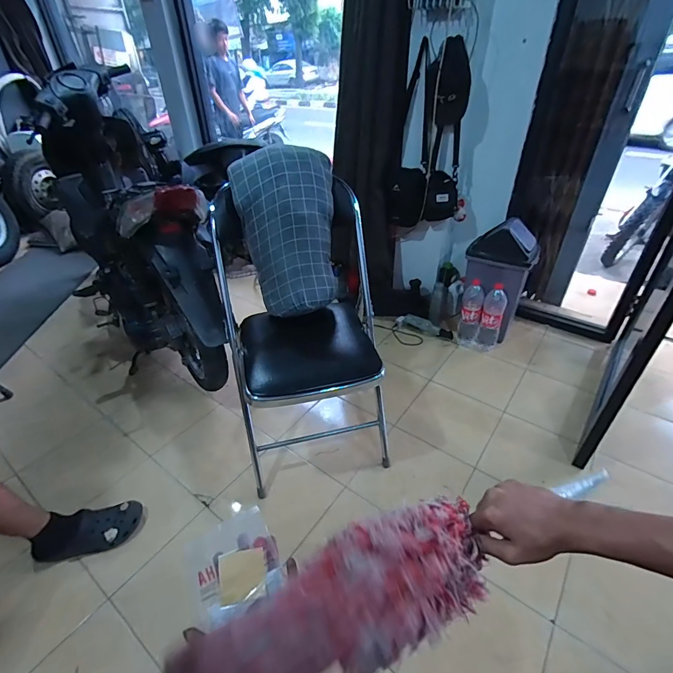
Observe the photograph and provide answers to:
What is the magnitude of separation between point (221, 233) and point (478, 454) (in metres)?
1.811

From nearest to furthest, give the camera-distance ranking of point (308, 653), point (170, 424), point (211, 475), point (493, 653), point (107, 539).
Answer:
1. point (308, 653)
2. point (493, 653)
3. point (107, 539)
4. point (211, 475)
5. point (170, 424)

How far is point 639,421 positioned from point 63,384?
2211 mm

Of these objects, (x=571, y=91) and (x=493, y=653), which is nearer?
(x=493, y=653)

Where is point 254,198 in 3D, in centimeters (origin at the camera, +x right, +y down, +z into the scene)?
(-21.1, -35.8, 98.1)

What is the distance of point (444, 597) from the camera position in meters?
0.386

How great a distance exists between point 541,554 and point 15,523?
112.9cm

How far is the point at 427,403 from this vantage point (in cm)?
141.1

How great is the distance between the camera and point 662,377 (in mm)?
1497

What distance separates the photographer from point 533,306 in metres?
1.862

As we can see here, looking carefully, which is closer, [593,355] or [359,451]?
[359,451]

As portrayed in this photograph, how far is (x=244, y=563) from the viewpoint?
43.4 cm

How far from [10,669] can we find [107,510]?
333mm

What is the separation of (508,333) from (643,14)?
120.0 cm

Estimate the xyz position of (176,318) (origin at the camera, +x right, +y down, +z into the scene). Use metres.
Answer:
(-0.552, -0.062, 1.304)

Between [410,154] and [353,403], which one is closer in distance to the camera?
[353,403]

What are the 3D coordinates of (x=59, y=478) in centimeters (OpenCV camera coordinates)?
(-87.4, 44.9, 119.4)

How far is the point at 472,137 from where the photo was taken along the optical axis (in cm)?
156.5

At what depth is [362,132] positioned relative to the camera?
152.4cm

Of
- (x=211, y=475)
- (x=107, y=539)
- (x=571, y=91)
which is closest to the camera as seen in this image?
(x=107, y=539)

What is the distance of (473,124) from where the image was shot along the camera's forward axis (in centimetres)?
153.6

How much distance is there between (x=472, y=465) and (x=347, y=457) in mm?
398

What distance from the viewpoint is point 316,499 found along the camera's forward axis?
113.4 centimetres
